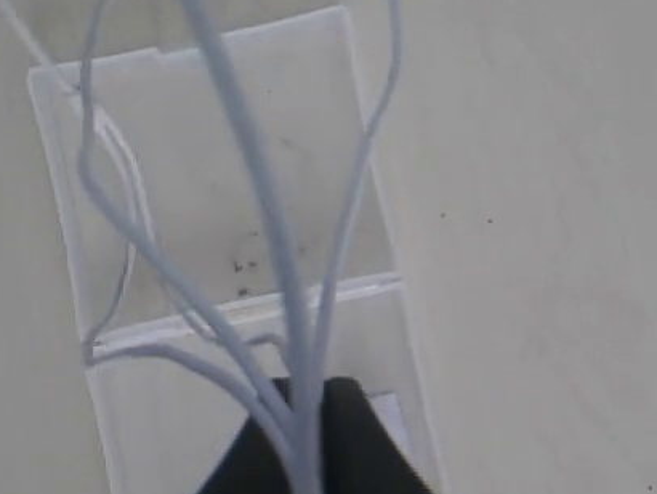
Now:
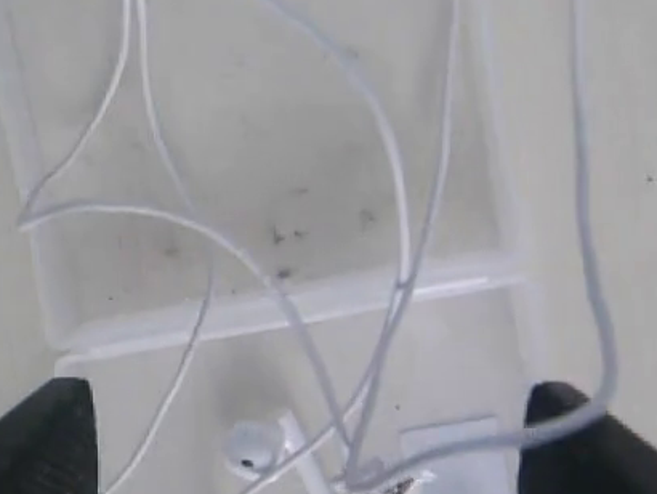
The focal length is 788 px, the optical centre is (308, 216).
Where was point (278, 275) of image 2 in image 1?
[238, 292]
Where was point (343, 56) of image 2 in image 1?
[280, 145]
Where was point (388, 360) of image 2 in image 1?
[317, 350]
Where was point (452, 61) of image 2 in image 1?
[352, 146]
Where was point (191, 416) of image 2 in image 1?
[179, 395]
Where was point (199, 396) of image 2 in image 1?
[185, 381]
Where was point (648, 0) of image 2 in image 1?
[477, 105]
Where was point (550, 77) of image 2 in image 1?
[417, 155]
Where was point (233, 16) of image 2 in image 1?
[207, 121]
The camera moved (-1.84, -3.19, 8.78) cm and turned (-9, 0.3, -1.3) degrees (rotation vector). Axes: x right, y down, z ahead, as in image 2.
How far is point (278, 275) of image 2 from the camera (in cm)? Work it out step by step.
Match in image 1: (238, 292)
Lens distortion: small
Without the rotation = (238, 292) rotated by (9, -0.3, 1.3) degrees = (234, 166)
Shift in y = 166 − 275 = -109 px
Pixels from centre = 166 − 216 = -50 px
Depth = (focal length × move down − pixels from centre × move ahead) / shift = (788 × (-3.19) − (-50) × 8.78) / (-109) = (-2513.72 − (-439)) / (-109) = -2074.72 / (-109) = 19.0 cm
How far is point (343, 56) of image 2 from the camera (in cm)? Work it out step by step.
Match in image 1: (280, 145)
Lens distortion: small
Without the rotation = (280, 145) rotated by (9, -0.3, 1.3) degrees = (278, 17)
Shift in x = 278 − 343 = -65 px
Pixels from centre = 278 − 308 = -30 px
Depth = (focal length × move right − pixels from centre × move ahead) / shift = (788 × (-1.84) − (-30) × 8.78) / (-65) = (-1449.92 − (-263.4)) / (-65) = -1186.52 / (-65) = 18.3 cm
